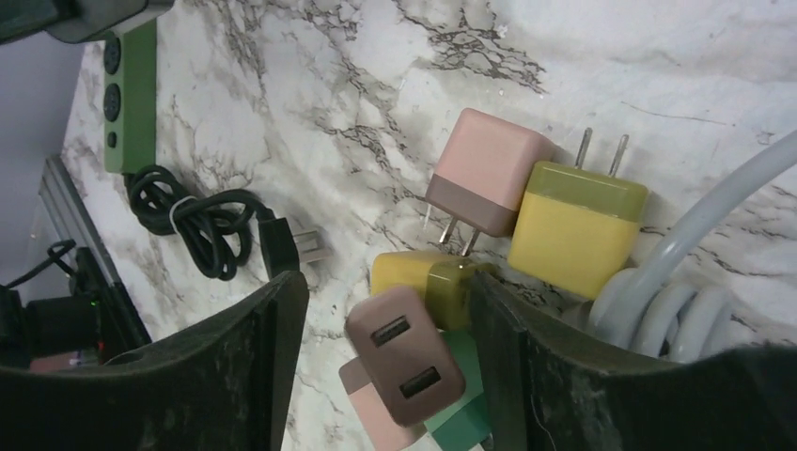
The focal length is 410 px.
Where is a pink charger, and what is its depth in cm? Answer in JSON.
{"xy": [493, 150], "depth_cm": 16.7}
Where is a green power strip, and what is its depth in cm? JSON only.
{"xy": [131, 49], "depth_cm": 37.8}
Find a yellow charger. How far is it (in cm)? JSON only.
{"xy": [579, 218], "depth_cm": 14.8}
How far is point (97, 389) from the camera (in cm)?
4.8
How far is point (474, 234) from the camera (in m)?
0.20
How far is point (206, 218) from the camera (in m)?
0.30
